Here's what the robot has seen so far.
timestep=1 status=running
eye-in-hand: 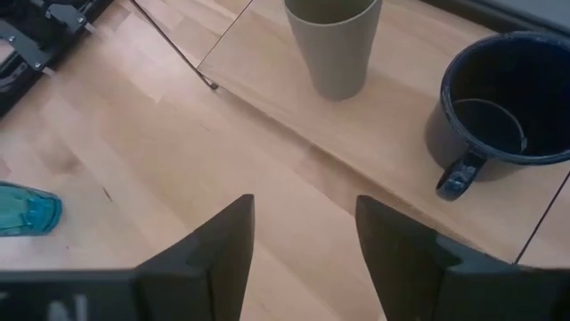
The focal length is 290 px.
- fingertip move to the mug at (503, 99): 7.8 inches to the right, then 0.6 inches up, then 7.2 inches forward.
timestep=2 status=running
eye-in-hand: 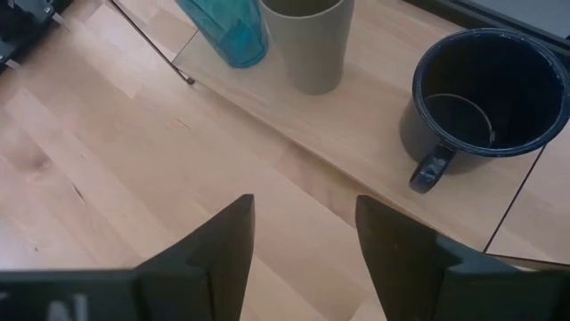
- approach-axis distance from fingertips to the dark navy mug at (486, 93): 7.3 inches.
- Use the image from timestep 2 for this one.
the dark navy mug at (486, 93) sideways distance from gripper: 7.1 inches to the right.
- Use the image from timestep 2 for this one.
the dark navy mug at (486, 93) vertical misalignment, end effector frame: 0.8 inches up.
